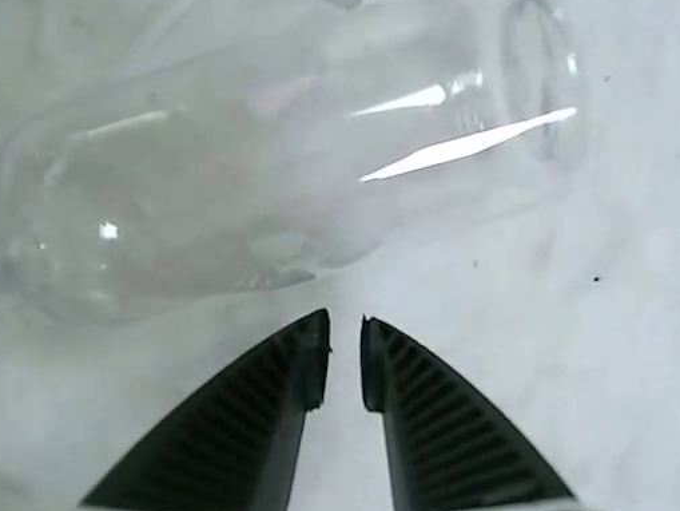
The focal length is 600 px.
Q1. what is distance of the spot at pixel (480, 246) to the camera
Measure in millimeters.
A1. That's 143 millimeters.

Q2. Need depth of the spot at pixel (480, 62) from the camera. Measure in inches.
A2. It's roughly 5.4 inches from the lens.

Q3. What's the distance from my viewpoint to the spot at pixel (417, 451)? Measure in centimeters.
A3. 9.5 centimeters, roughly.

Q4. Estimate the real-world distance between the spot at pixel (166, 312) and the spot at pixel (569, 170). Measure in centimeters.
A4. Around 10.0 centimeters.

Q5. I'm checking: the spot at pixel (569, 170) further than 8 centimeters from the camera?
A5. yep

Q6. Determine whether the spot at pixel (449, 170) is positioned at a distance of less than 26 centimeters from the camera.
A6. yep

